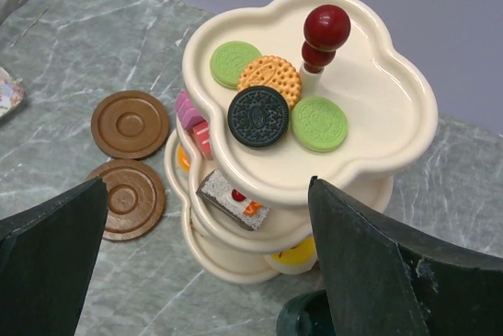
Need to move the gripper away from the brown saucer at [131, 124] — which way sideways should it go? -> right
would the brown saucer at [131, 124] travel farther from the camera or closer to it on its way to the orange biscuit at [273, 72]? -> closer
Ignoring left and right, is the brown saucer at [131, 124] up or down from the orange biscuit in the picture? -> down
